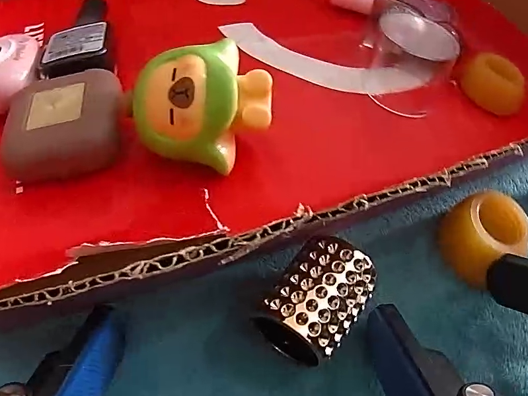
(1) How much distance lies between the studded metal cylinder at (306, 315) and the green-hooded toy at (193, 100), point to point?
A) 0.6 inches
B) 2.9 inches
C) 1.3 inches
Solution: B
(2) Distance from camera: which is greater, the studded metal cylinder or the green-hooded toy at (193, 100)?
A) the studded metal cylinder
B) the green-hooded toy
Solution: B
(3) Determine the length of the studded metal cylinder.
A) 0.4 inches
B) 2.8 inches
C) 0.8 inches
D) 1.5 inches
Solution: D
